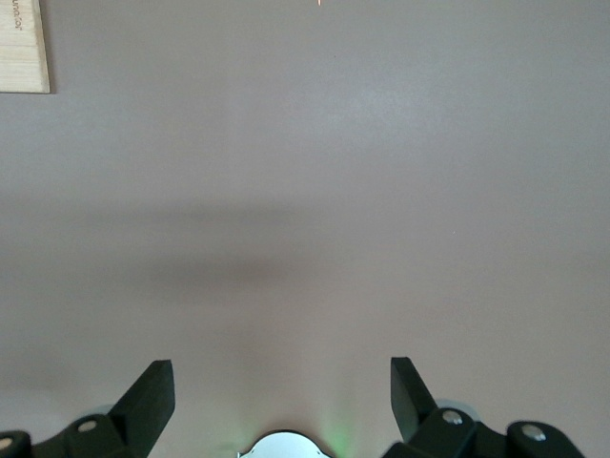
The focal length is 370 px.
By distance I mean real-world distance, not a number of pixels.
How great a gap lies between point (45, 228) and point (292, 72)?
0.485 m

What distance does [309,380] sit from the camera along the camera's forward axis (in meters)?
0.674

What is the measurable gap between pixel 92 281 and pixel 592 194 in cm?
84.7

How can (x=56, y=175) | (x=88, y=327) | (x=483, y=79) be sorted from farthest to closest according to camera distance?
(x=88, y=327) > (x=56, y=175) > (x=483, y=79)

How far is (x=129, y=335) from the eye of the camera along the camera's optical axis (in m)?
0.660

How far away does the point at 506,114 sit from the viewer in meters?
0.564

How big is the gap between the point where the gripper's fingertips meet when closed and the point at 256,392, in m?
0.578

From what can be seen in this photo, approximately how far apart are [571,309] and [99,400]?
0.874 meters

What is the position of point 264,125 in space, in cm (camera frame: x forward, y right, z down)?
(57.4, -6.7, -16.3)

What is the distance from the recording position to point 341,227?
1.997 feet

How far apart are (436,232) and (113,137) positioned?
21.30 inches

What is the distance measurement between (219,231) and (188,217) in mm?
56

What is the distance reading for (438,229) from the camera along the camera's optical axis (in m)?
0.607

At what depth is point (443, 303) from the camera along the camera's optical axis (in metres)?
0.636

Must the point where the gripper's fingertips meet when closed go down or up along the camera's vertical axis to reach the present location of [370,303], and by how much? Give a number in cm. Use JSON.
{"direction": "down", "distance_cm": 6.7}

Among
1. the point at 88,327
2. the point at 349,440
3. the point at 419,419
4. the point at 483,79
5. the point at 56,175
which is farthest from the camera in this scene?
the point at 349,440

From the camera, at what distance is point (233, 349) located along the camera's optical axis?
0.663 metres

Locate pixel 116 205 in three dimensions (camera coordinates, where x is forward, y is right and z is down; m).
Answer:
(0.606, -0.315, -0.041)

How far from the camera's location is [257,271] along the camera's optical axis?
24.73 inches

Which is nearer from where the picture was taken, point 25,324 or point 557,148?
point 557,148

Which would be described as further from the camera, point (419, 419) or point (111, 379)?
point (111, 379)

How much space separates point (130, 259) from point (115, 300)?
8.3 cm

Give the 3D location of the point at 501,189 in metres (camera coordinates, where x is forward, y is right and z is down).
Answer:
(0.590, 0.313, -0.066)

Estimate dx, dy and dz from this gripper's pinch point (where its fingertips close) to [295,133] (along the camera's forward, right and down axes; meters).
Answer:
(0.412, -0.007, -0.212)

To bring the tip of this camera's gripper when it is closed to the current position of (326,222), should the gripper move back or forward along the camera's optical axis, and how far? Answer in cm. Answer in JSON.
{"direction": "forward", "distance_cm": 44.4}

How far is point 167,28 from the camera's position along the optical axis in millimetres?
545

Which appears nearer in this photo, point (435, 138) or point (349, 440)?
point (435, 138)
